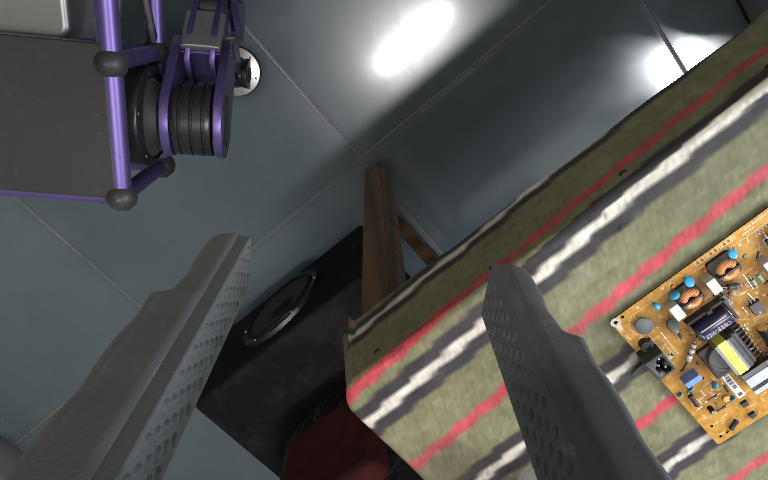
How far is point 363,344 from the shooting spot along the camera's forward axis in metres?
0.549

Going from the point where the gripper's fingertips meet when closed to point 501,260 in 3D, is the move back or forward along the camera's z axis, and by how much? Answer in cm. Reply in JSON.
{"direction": "forward", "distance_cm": 32.2}

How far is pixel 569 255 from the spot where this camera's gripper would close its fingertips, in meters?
0.335

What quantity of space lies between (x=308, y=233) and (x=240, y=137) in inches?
9.64

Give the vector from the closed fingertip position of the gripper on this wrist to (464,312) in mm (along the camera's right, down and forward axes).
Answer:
(71, 50, 316)

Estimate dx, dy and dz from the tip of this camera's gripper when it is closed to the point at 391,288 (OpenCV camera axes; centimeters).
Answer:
(1.3, 4.5, 50.2)

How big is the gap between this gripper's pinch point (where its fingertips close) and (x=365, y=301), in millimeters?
515

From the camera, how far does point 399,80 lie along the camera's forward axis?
1142 mm

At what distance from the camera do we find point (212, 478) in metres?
1.506

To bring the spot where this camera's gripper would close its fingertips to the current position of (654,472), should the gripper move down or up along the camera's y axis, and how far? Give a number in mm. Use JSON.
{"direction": "down", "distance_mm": 27}

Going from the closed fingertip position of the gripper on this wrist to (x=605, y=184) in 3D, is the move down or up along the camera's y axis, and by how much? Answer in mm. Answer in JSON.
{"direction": "up", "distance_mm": 55}

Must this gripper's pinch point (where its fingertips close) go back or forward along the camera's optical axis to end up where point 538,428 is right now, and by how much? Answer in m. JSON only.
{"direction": "back", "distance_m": 0.054}

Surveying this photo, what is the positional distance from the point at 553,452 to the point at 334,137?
111.0cm

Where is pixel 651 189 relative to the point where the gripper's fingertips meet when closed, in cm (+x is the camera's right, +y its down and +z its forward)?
(21.0, -4.9, 28.0)

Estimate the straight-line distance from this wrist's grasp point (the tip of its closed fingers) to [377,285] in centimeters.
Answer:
52.5

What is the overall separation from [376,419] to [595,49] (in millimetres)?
906

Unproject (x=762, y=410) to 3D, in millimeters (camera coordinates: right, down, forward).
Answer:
(340, 153, 524)

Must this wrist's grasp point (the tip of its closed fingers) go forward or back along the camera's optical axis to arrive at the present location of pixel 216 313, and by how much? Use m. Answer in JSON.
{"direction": "back", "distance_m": 0.041}

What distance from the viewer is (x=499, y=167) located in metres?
1.212

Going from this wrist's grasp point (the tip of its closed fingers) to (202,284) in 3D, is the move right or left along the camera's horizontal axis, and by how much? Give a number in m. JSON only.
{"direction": "left", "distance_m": 0.037}
